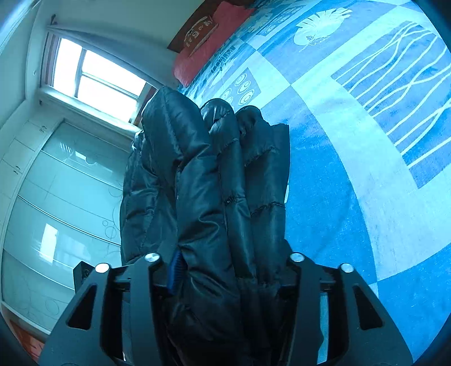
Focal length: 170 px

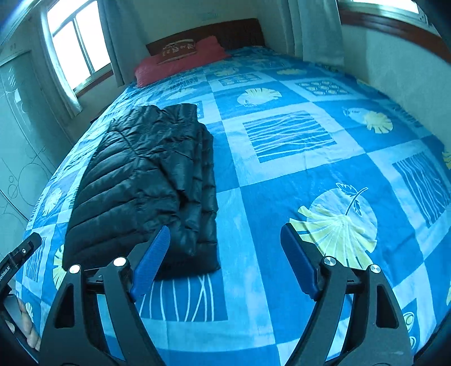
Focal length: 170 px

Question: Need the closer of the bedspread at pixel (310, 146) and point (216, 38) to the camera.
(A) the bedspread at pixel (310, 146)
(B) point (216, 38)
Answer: (A) the bedspread at pixel (310, 146)

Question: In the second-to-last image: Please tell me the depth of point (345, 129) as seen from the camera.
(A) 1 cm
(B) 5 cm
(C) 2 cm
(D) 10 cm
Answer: (D) 10 cm

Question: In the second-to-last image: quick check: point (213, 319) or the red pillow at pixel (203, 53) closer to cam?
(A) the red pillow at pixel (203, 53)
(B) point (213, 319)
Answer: (B) point (213, 319)

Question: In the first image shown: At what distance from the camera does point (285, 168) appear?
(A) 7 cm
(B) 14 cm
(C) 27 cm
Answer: (B) 14 cm

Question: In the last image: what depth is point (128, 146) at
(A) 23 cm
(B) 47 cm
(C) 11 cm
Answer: (A) 23 cm

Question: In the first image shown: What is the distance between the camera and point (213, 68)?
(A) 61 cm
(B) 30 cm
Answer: (A) 61 cm

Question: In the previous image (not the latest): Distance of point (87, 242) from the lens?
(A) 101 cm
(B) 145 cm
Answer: (B) 145 cm

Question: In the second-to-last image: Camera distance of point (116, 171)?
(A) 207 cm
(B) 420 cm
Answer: (A) 207 cm

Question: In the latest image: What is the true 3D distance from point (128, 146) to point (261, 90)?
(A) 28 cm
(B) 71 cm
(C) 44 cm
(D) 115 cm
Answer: (C) 44 cm

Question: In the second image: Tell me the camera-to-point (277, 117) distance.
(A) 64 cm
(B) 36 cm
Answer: (B) 36 cm

